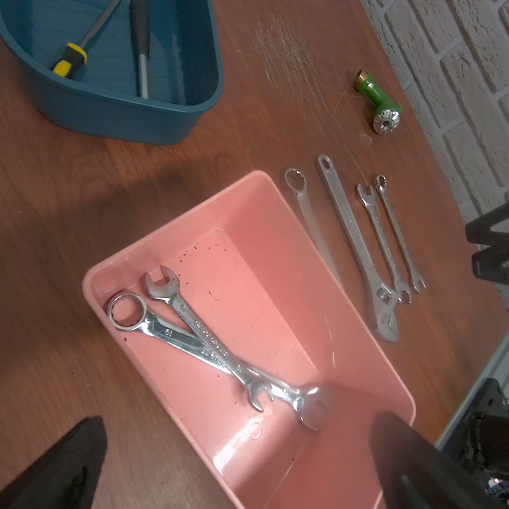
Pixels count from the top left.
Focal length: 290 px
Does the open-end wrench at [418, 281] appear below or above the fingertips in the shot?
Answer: Above.
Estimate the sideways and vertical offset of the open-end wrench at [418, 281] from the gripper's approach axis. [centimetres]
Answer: Right: 26.1 centimetres and down: 13.4 centimetres.
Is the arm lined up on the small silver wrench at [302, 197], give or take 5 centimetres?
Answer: No.
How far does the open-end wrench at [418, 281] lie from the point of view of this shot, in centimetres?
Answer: Roughly 42.3 centimetres.
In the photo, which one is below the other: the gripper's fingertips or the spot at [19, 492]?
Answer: The spot at [19, 492].
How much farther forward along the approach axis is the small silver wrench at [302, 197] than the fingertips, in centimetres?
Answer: Roughly 28.5 centimetres.
